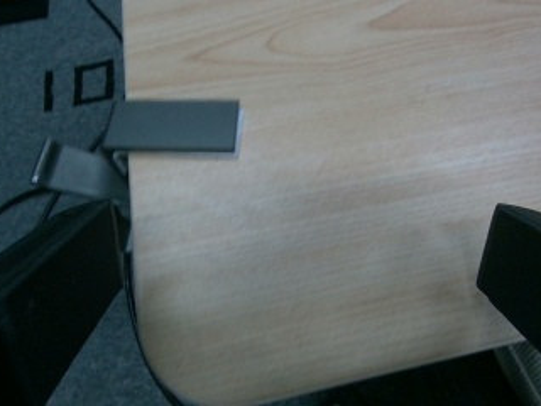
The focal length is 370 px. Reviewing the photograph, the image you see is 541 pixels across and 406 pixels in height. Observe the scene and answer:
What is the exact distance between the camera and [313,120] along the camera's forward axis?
0.417 ft

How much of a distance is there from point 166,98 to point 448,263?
109mm

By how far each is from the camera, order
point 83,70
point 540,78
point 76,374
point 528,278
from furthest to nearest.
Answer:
point 83,70, point 76,374, point 540,78, point 528,278

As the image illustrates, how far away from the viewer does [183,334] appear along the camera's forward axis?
97 millimetres

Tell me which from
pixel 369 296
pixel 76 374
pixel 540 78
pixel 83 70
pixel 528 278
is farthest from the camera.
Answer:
pixel 83 70

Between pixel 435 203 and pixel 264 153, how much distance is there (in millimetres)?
56

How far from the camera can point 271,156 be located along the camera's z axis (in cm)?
12.1

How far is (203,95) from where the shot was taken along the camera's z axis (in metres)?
0.134

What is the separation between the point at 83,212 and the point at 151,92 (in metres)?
0.071

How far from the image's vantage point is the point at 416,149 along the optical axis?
0.121 meters

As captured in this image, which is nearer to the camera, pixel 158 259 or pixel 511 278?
pixel 511 278

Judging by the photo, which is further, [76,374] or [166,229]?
[76,374]

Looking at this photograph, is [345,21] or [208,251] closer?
[208,251]

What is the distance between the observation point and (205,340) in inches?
3.78

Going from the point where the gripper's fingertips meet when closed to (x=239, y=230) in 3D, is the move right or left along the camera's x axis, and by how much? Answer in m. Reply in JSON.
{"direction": "left", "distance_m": 0.018}

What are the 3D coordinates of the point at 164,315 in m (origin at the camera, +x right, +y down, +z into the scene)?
(-0.029, 0.031, 0.099)

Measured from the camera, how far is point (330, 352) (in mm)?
94

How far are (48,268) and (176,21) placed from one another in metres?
0.126

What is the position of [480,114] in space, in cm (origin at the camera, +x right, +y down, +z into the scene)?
(7.3, -3.1, 12.7)

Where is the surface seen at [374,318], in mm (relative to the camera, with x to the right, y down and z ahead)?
(28, 31, 97)

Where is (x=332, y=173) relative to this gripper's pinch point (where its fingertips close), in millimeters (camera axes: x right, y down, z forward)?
(11, -16, 5)

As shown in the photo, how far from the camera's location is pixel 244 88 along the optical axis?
135 millimetres

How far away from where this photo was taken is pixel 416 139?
0.123 metres

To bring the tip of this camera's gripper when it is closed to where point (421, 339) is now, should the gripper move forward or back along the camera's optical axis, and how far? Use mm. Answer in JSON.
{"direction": "back", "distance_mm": 18}

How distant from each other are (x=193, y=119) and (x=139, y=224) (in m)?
0.040

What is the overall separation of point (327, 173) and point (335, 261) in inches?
1.15

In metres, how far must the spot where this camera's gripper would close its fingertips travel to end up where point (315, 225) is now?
0.006
